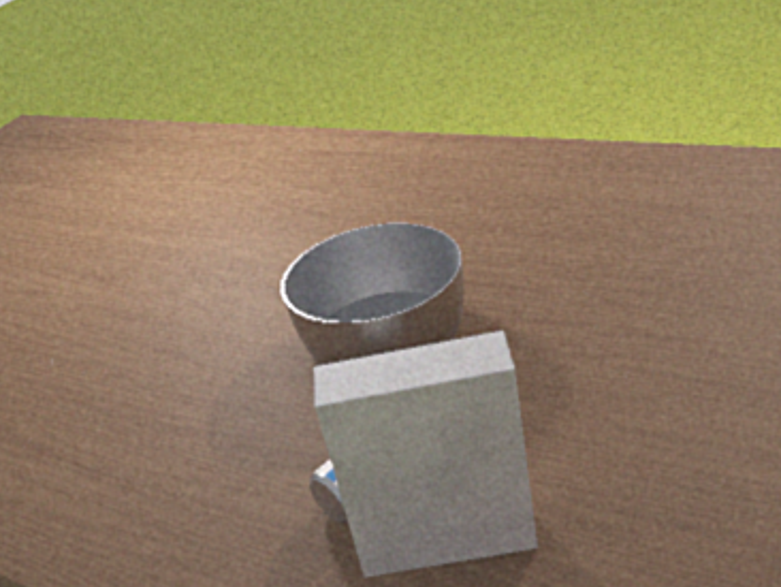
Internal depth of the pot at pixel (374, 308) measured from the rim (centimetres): 8 centimeters
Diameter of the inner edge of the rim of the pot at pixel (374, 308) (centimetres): 19 centimeters
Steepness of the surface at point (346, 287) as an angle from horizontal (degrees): 73 deg
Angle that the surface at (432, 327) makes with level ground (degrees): 83 deg
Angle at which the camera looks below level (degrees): 32 deg
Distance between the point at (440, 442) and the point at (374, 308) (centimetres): 41 centimeters
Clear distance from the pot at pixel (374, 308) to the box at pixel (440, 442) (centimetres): 20 centimeters
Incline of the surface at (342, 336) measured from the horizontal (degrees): 88 deg
